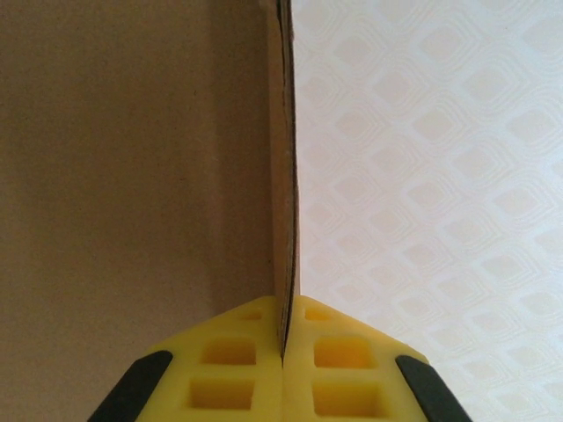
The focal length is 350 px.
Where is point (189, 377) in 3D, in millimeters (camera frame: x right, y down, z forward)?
(-16, 29, 59)

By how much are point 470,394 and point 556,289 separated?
0.159 metres

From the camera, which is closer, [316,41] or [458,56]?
[458,56]

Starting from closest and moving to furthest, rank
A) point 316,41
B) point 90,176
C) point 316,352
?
point 316,352 → point 90,176 → point 316,41

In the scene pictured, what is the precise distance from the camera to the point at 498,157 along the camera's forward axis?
28.5 cm

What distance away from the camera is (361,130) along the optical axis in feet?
1.060

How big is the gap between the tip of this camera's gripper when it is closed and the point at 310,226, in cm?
29.3

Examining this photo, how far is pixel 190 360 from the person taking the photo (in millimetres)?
63

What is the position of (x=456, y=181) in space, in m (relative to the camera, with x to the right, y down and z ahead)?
(0.157, -0.025, 0.305)

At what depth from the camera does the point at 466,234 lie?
0.318 m

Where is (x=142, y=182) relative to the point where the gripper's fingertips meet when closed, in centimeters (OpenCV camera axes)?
(-4.9, -3.9, 2.5)

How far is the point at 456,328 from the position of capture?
1.171 feet

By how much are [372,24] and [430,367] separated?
11.66 inches

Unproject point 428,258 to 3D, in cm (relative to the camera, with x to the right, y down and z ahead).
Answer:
(14.8, 4.8, 34.1)

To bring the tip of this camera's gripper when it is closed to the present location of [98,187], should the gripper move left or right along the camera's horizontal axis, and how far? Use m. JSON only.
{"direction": "left", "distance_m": 0.066}

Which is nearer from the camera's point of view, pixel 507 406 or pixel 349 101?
pixel 349 101

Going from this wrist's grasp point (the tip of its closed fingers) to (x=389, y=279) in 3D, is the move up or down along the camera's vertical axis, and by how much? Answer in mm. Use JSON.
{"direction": "down", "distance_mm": 45}

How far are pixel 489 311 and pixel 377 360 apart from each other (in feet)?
1.115

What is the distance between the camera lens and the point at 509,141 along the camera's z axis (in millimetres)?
277

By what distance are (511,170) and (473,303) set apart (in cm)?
13.8

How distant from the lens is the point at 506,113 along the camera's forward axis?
0.890 ft

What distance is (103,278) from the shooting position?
0.131 metres

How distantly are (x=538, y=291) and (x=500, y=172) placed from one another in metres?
0.118

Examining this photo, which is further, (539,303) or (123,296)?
(539,303)

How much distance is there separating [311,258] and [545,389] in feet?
0.873

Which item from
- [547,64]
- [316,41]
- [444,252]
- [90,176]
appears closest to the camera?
[90,176]

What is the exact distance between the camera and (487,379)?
0.364 m
